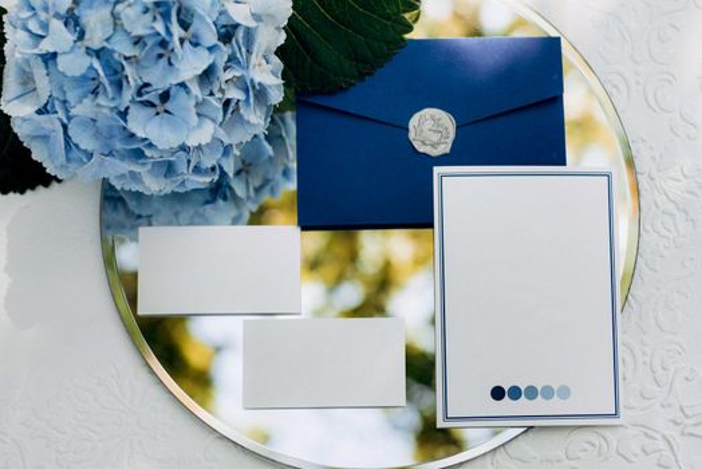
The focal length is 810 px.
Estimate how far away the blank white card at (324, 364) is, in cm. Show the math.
Edges: (242, 363), (405, 363)
Physical size ≈ 12.9 cm
Size in pixels = 405 − 242 = 163 px
Depth = focal length × physical size / size in pixels = 810 × 12.9 / 163 = 64.1 cm
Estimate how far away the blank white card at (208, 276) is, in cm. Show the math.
Edges: (137, 271), (300, 271)
Physical size ≈ 13.1 cm
Size in pixels = 300 − 137 = 163 px
Depth = focal length × physical size / size in pixels = 810 × 13.1 / 163 = 65.1 cm
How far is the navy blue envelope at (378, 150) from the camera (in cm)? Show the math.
Edges: (297, 133), (565, 133)
Physical size ≈ 21.4 cm
Size in pixels = 565 − 297 = 268 px
Depth = focal length × physical size / size in pixels = 810 × 21.4 / 268 = 64.7 cm
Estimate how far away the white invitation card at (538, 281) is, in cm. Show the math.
Edges: (527, 167), (527, 425)
Physical size ≈ 19.9 cm
Size in pixels = 425 − 167 = 258 px
Depth = focal length × physical size / size in pixels = 810 × 19.9 / 258 = 62.5 cm
